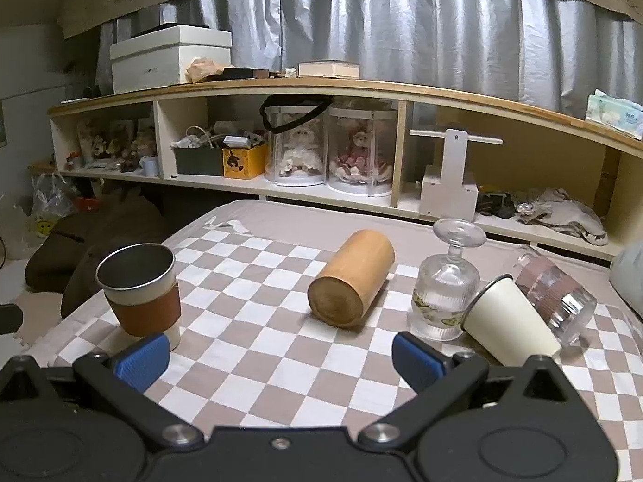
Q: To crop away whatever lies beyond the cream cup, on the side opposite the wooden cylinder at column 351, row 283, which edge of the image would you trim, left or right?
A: Right.
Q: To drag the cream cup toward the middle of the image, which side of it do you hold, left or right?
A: Left.
